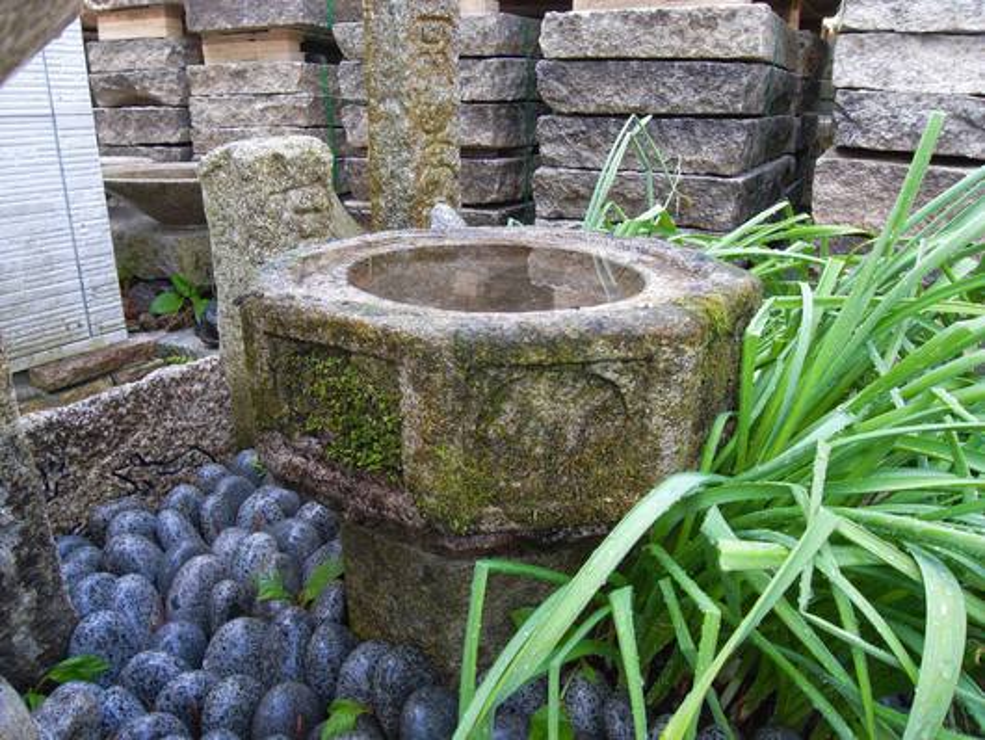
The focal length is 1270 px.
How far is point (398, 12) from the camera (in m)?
1.942
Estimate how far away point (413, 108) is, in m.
2.006
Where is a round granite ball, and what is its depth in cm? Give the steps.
Location: (106, 642)
Endpoints: (77, 625), (131, 657)
Span in the image = √((131 - 77)² + (657 - 625)²) = 63 px
True span ≈ 6.7 cm
Distance from the camera = focal length × true span / span in the image = 1270 × 6.7 / 63 = 135.1 cm
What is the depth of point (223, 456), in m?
1.809
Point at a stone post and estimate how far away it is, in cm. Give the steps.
Location: (262, 229)
Endpoints: (236, 441), (285, 136)
Span in the image = √((285 - 236)² + (441 - 136)²) = 309 px
True span ≈ 42.8 cm
Distance from the camera = focal length × true span / span in the image = 1270 × 42.8 / 309 = 175.9 cm
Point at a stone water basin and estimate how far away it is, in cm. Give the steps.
Location: (493, 374)
Endpoints: (255, 385), (735, 363)
Span in the image = √((735 - 255)² + (385 - 363)²) = 481 px
True span ≈ 44.6 cm
Distance from the camera = focal length × true span / span in the image = 1270 × 44.6 / 481 = 117.8 cm
